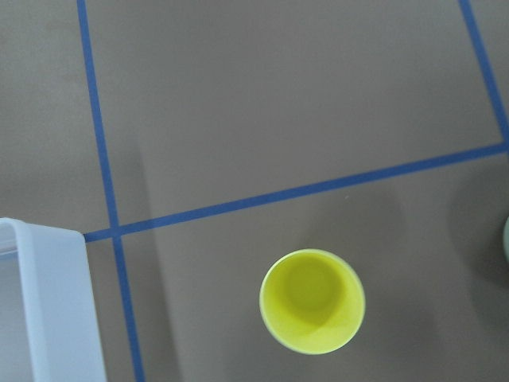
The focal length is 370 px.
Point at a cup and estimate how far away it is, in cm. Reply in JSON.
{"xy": [312, 301], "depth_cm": 34.0}
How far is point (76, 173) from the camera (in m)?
0.389
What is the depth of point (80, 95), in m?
0.395
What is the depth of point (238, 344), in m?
0.354
